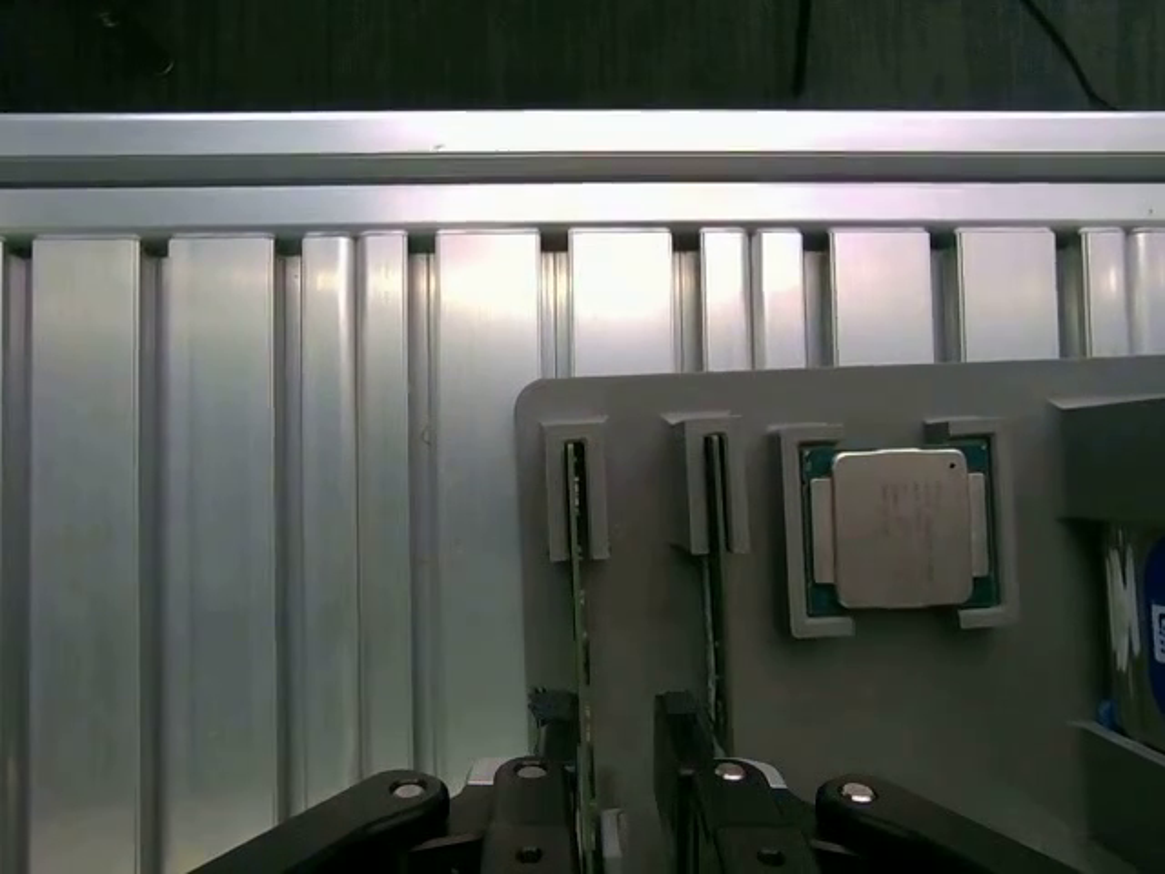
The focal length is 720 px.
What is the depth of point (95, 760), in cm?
20.5
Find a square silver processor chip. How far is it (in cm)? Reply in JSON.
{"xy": [900, 499], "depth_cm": 19.4}
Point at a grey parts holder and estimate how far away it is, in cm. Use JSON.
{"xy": [952, 700], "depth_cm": 20.6}
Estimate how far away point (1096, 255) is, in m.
0.22
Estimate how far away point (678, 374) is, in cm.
20.9
